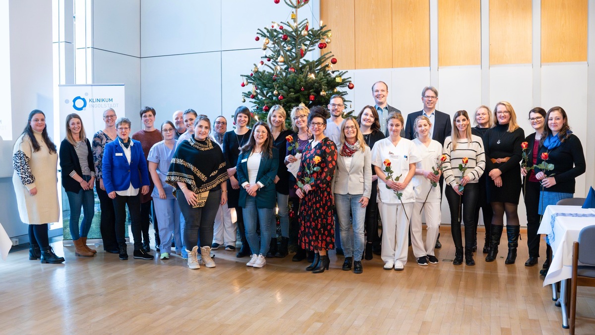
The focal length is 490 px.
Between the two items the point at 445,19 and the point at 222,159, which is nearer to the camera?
the point at 222,159

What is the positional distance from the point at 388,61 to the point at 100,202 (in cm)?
465

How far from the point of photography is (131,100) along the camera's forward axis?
28.5 ft

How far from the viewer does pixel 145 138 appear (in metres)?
5.86

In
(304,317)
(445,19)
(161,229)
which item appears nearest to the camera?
(304,317)

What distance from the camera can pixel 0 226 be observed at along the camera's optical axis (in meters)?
4.11

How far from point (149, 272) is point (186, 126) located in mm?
1671

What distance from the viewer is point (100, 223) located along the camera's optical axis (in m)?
5.79

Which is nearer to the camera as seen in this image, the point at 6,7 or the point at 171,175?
the point at 171,175

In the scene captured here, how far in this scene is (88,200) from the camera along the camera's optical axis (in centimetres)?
565

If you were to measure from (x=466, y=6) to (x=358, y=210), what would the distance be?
4.18 m

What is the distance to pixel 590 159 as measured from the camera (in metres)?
6.79

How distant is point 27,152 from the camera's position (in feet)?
16.8

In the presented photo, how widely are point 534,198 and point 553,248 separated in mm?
1583

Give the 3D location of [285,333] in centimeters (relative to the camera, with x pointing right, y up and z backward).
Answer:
(-8, -109, -321)

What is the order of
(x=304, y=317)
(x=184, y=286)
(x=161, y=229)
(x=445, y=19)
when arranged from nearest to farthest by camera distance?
(x=304, y=317), (x=184, y=286), (x=161, y=229), (x=445, y=19)

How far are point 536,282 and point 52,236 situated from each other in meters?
6.09

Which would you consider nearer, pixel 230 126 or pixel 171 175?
pixel 171 175

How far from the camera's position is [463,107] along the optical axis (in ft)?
24.1

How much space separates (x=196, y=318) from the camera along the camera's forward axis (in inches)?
138

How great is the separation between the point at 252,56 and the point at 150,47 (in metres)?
2.01

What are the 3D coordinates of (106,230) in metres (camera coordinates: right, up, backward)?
(-2.21, -0.73, -5.68)

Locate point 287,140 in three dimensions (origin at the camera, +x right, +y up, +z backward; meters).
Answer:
(-0.10, 0.28, -5.02)
